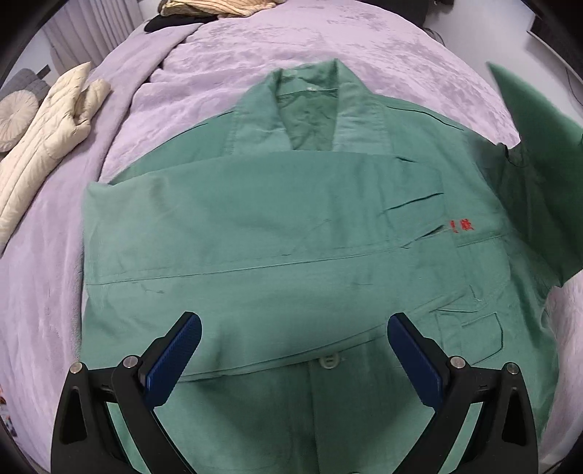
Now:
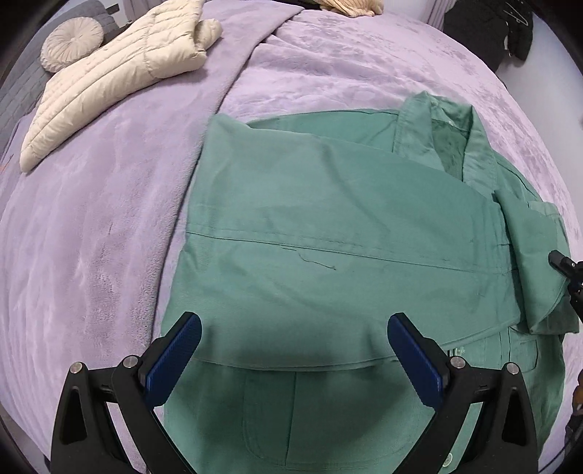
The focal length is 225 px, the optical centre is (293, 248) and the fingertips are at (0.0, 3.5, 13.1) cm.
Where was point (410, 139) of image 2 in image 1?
[247, 131]
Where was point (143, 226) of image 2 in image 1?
[64, 285]
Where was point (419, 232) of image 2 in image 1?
[248, 232]
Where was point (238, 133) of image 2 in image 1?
[98, 196]
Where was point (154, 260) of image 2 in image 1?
[72, 309]
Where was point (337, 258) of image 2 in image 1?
[164, 283]
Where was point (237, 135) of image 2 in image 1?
[98, 198]
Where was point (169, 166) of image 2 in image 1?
[72, 234]
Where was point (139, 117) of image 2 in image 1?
[52, 198]
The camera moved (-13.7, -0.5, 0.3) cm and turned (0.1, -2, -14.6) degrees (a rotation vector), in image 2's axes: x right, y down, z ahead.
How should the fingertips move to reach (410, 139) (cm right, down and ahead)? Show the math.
Same point in image 1: (247, 131)
Lens distortion: too large to triangulate
Depth ~ 19.9 cm
Right of the camera ~ 12.7 cm
Down from the camera ~ -11.8 cm
From the fingertips = (right, down, depth) - fingertips = (12.7, -11.8, 19.9) - (0.0, 3.5, 13.1) = (12.7, -15.3, 6.8) cm
Between the fingers? no
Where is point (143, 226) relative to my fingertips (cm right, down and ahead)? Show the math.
Same point in image 1: (64, 285)
Lens distortion: too large to triangulate
Depth ~ 16.5 cm
Right of the camera ~ -13.2 cm
Down from the camera ~ -1.9 cm
From the fingertips = (right, down, depth) - fingertips = (-13.2, -1.9, 16.5) - (0.0, 3.5, 13.1) = (-13.2, -5.4, 3.4) cm
Between the fingers? no
